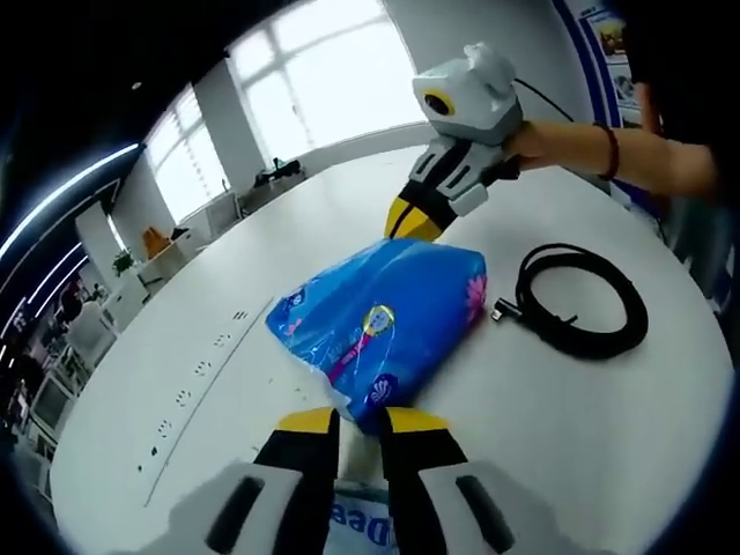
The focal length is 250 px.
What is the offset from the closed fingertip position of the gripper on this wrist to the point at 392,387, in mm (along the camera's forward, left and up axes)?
(-9, -16, 3)

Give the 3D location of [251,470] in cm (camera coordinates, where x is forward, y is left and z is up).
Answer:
(5.4, 3.5, -5.3)

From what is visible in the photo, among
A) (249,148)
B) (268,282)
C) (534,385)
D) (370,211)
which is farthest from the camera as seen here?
(249,148)

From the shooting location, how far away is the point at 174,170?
255.0 cm

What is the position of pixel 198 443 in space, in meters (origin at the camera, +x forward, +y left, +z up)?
(0.144, 0.145, -0.130)

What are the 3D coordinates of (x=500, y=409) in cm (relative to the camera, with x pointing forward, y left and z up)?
(11.6, -7.8, -6.8)

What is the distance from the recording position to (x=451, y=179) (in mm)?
174

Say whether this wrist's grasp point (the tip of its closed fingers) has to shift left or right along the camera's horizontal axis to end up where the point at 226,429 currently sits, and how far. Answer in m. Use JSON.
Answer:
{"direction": "left", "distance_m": 0.112}

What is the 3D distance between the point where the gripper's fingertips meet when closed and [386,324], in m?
0.038

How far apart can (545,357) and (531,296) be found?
0.048 meters

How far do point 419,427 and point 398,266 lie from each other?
9.1 cm

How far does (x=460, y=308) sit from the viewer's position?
14.6 cm

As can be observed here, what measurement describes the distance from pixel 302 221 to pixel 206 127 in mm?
3047

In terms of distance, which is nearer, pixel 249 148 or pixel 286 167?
pixel 286 167

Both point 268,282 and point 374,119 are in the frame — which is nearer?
point 268,282

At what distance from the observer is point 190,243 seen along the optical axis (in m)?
2.328

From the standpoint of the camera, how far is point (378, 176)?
72.1 cm

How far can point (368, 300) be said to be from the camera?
14.0cm

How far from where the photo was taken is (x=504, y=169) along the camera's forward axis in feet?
0.593

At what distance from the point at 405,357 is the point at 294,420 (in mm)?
67

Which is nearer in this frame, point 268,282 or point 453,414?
point 453,414

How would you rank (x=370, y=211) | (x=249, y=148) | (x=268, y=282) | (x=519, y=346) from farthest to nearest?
(x=249, y=148) > (x=370, y=211) > (x=268, y=282) > (x=519, y=346)

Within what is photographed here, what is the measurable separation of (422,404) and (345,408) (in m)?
0.054

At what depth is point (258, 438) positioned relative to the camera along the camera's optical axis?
143 millimetres

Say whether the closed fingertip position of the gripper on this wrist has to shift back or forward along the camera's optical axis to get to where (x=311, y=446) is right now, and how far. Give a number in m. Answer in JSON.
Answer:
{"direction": "back", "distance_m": 0.052}

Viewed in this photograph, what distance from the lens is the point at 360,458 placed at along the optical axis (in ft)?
0.389

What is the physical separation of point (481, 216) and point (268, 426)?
0.349m
